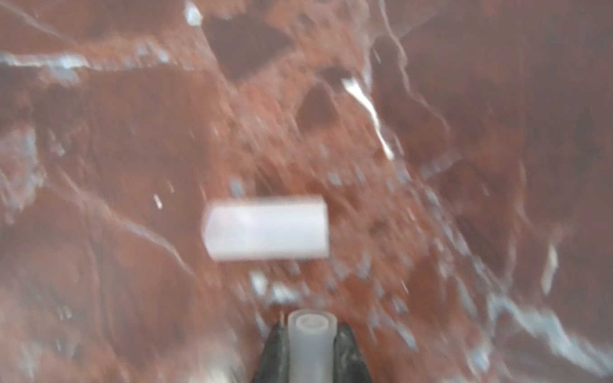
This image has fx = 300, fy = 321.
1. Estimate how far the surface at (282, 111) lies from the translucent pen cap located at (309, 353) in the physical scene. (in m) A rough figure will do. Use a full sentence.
The distance of the translucent pen cap located at (309, 353) from the surface at (282, 111) is about 0.07m.
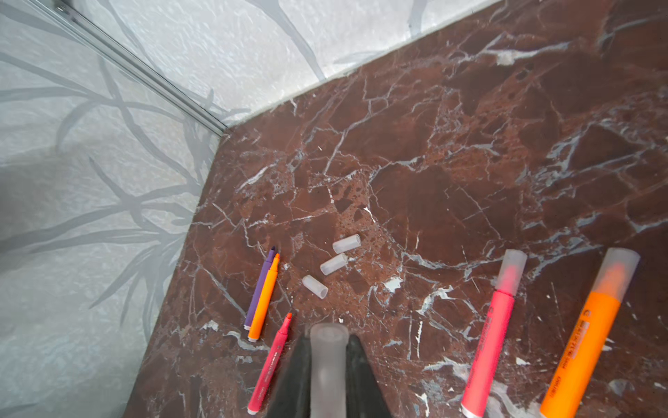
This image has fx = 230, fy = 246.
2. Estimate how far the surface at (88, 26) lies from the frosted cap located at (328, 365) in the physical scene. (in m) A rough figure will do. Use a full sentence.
The distance of the frosted cap located at (328, 365) from the surface at (88, 26) is about 0.78m.
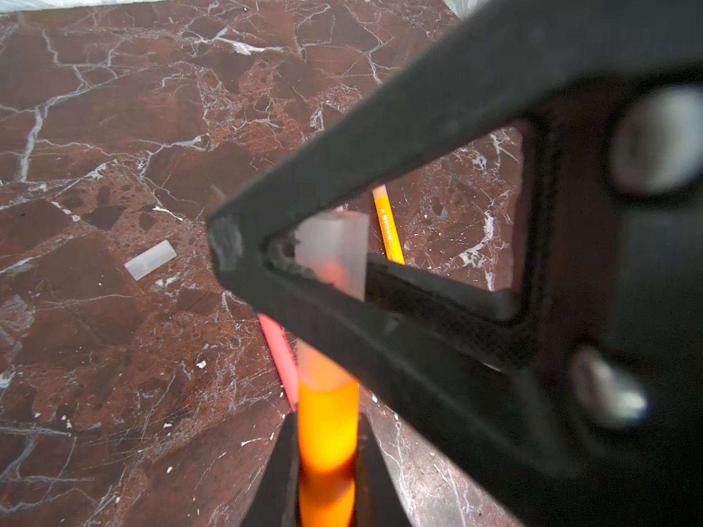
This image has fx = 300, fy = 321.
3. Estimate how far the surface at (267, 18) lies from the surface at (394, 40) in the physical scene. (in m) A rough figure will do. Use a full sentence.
The distance of the surface at (394, 40) from the surface at (267, 18) is about 0.20m.
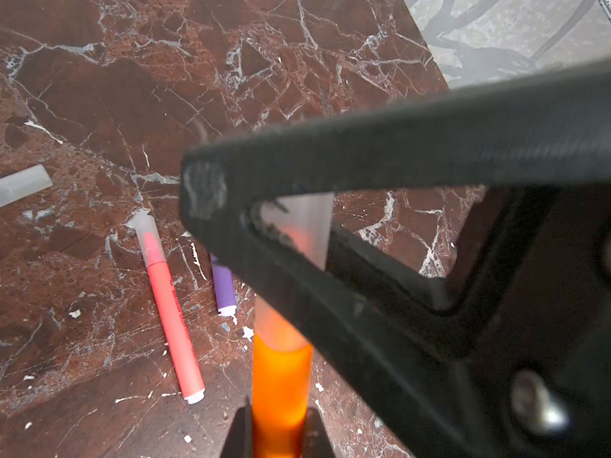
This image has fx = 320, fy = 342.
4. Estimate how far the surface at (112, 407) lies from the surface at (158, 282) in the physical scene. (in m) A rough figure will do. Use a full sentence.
The distance of the surface at (158, 282) from the surface at (112, 407) is about 0.08m.
